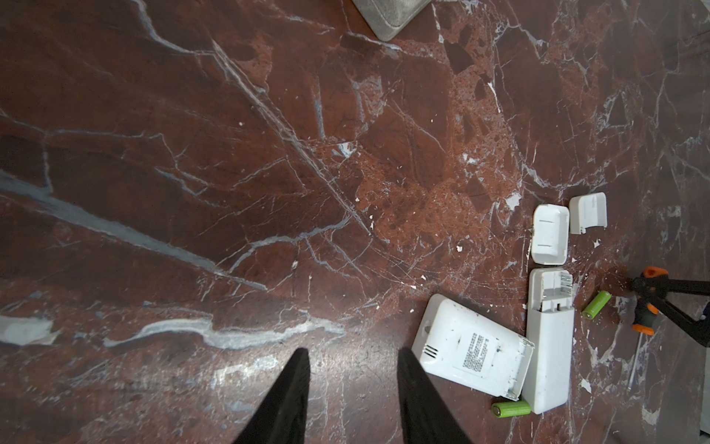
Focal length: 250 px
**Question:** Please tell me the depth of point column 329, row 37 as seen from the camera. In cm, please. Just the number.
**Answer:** 16.3

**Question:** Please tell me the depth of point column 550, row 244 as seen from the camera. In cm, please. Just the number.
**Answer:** 24.8

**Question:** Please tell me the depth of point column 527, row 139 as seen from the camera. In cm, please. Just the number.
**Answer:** 24.4

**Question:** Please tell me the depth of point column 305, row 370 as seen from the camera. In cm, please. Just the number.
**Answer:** 8.7

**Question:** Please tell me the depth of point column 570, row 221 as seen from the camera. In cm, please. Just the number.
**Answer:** 26.8

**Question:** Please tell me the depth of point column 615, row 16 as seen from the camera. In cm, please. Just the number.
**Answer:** 30.2

